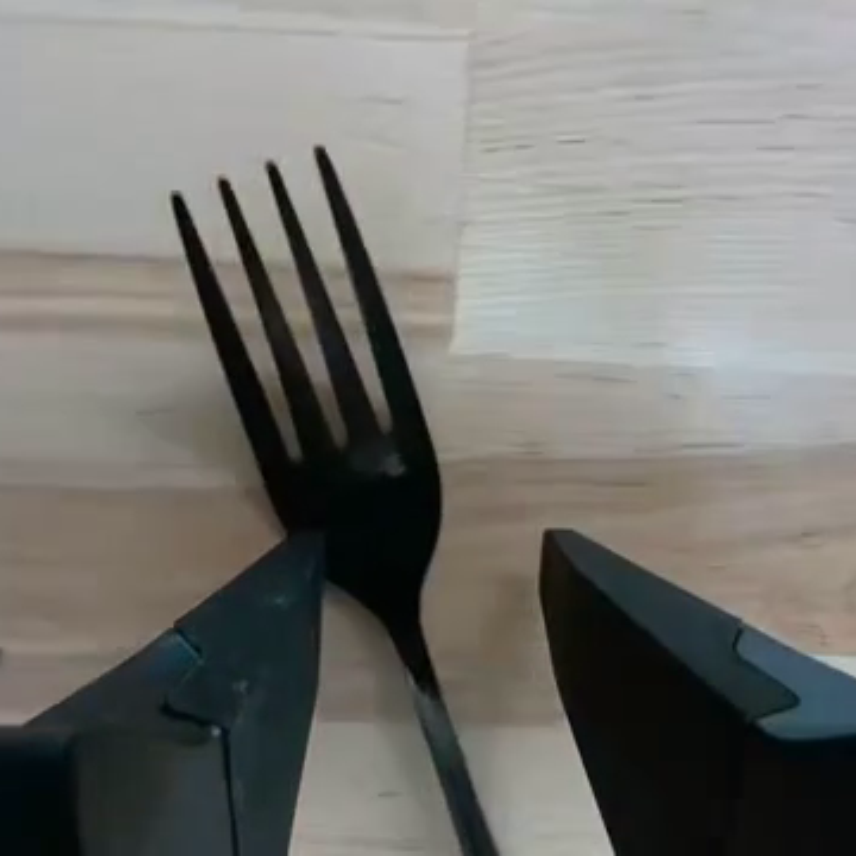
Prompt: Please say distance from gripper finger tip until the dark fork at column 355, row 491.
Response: 1.6cm

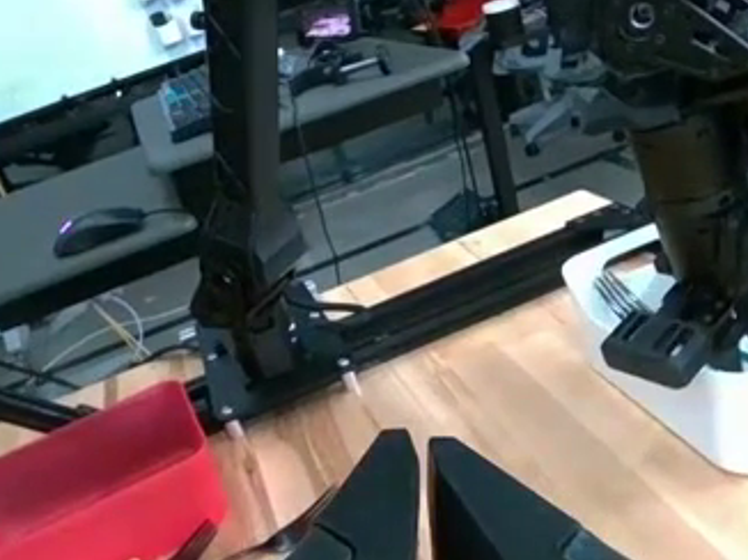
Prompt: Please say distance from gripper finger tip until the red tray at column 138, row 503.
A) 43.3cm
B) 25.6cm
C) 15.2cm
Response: A

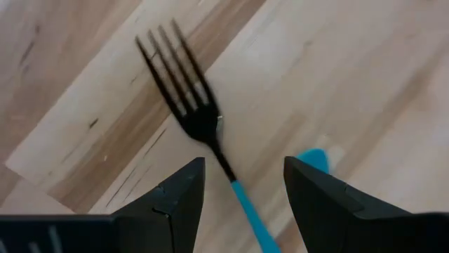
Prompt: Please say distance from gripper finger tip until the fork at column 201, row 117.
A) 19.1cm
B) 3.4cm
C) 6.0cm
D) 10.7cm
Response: B

